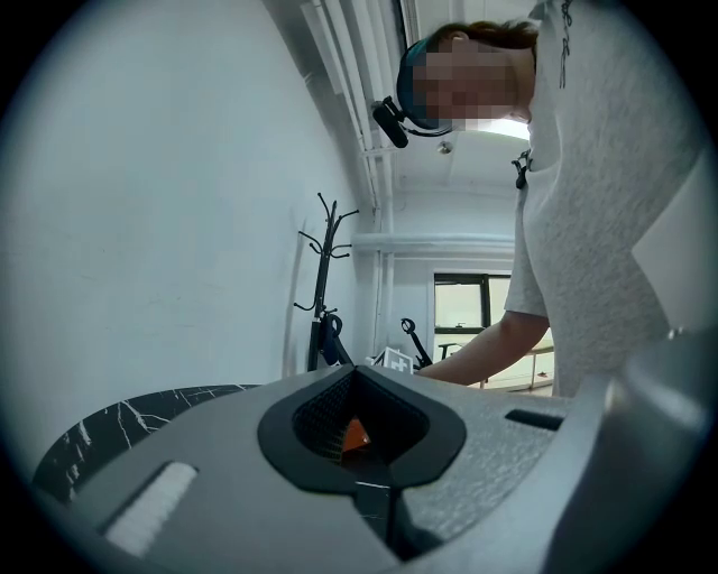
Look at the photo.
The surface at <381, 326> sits 219.3 cm from the camera.
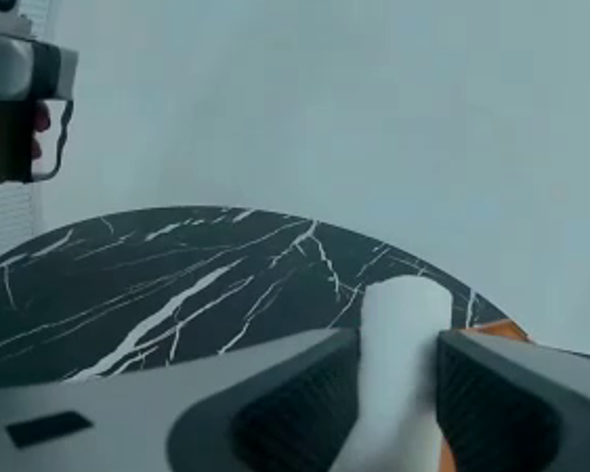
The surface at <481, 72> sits 49.0 cm from the camera.
